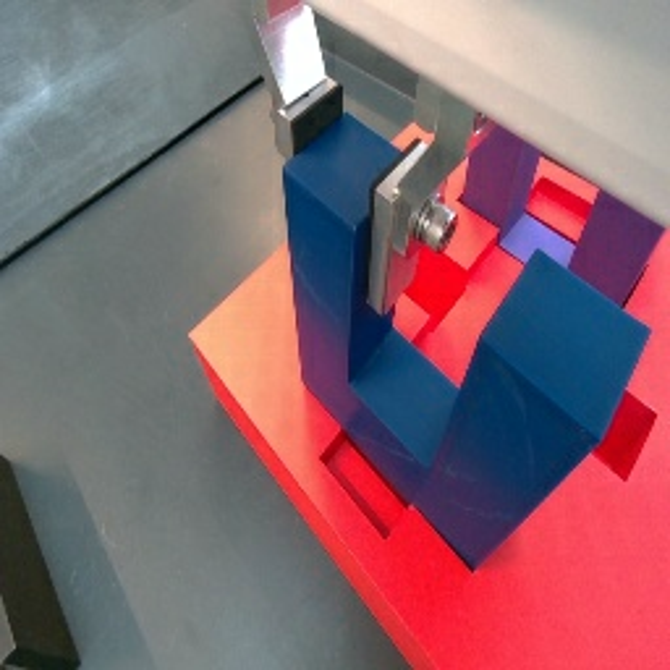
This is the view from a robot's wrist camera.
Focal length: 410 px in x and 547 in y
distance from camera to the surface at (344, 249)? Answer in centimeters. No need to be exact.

13 centimeters from the camera.

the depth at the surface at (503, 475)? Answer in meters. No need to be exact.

I'd estimate 0.12 meters.

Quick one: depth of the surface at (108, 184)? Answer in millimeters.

About 381 millimeters.

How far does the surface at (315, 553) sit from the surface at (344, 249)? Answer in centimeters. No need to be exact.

Somewhere around 15 centimeters.

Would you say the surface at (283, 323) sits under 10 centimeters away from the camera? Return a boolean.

False

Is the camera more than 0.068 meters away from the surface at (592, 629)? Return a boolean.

True

